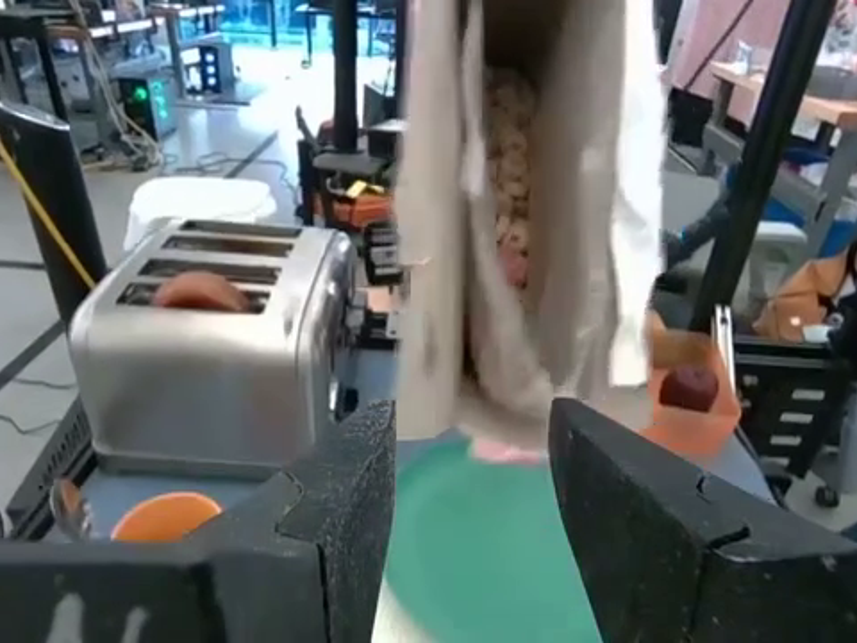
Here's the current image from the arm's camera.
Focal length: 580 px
Which way should the gripper move sideways to bump into the orange cup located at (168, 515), left or right, from the camera's view?

left

Answer false or true: in the wrist camera view, the gripper is to the right of the orange cup.

true

